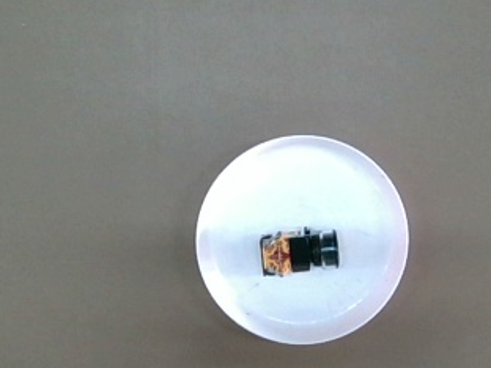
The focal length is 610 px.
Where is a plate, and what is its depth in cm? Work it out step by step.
Position in the image: (293, 181)
Endpoints: (197, 239), (408, 239)
Span in the image = 408 - 197 = 211 px
Physical span ≈ 18.5 cm
Depth = focal length * physical span / span in the image = 610 * 18.5 / 211 = 53.5 cm
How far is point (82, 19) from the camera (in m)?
0.511
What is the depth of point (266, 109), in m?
0.527
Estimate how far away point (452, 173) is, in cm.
53.9
